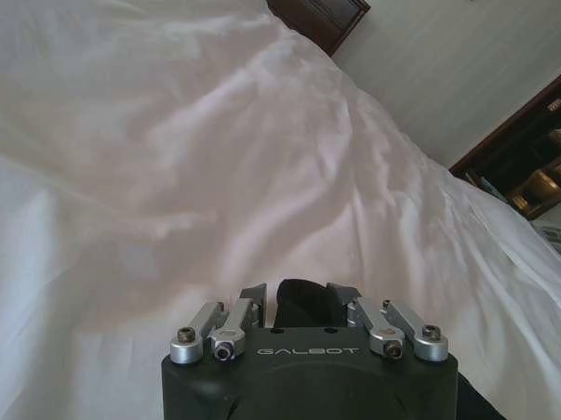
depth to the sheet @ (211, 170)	306 millimetres
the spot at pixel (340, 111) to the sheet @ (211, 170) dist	489 millimetres
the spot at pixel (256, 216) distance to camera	306 millimetres
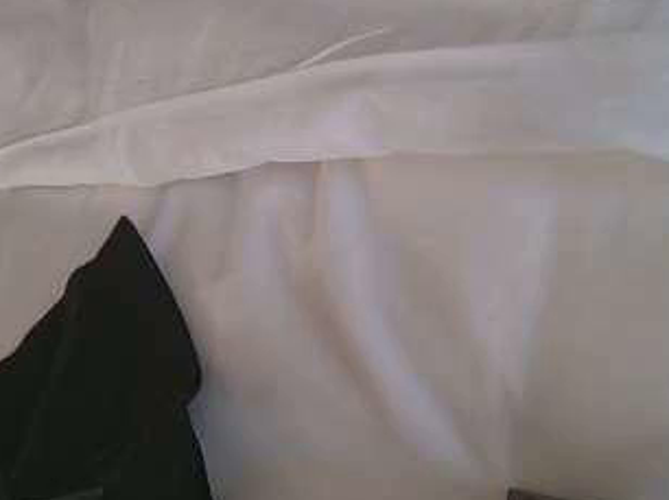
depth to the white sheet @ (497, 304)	223 millimetres
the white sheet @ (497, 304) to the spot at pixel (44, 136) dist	305 millimetres
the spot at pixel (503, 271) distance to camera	226 millimetres
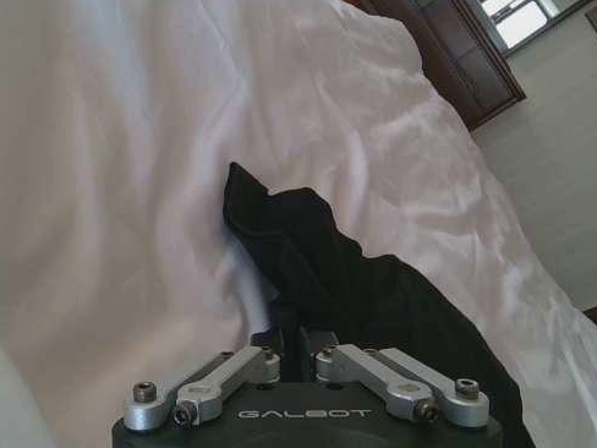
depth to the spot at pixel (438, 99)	1353 millimetres
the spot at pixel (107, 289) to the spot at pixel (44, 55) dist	97 millimetres
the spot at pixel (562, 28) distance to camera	3056 millimetres
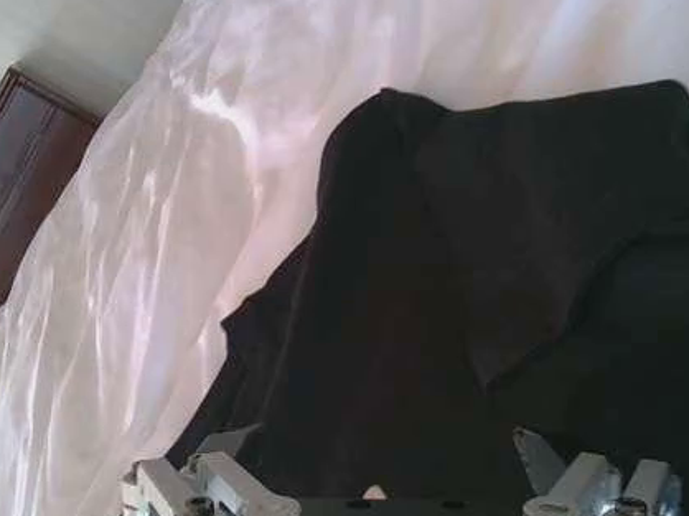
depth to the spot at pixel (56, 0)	3061 millimetres
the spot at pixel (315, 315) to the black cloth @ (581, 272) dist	156 millimetres
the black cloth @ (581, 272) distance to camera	217 millimetres
